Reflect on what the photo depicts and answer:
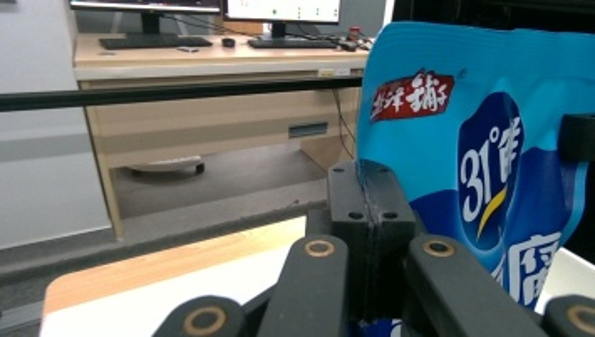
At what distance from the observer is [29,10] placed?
112.9cm

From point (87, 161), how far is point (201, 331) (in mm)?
1527

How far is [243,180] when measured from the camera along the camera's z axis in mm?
2050

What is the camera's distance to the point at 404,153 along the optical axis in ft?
0.434

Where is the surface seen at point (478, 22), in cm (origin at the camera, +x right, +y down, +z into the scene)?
(75.4, -60.8, 146.2)

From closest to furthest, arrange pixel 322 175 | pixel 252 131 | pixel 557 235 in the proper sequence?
pixel 557 235
pixel 252 131
pixel 322 175

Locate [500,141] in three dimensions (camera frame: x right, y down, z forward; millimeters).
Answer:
(91, -12, 158)

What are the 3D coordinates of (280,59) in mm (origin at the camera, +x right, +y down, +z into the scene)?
(-67, -455, 1528)

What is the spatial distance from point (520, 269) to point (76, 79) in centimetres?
141.1

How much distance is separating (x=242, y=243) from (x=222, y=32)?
1.831 m

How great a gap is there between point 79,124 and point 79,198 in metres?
0.294

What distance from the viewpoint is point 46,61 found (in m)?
1.197

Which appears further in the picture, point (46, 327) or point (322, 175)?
point (322, 175)

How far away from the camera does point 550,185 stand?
0.171 meters

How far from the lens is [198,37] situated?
5.627ft

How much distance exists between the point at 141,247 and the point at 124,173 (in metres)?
0.683

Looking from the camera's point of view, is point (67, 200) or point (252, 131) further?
point (252, 131)

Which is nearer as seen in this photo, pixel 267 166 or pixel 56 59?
pixel 56 59

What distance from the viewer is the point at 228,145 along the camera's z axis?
1.638 m

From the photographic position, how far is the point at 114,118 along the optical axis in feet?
4.573

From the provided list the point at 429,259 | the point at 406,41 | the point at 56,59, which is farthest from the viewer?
the point at 56,59

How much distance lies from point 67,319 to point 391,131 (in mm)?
513

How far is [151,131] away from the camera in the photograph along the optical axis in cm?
147.2
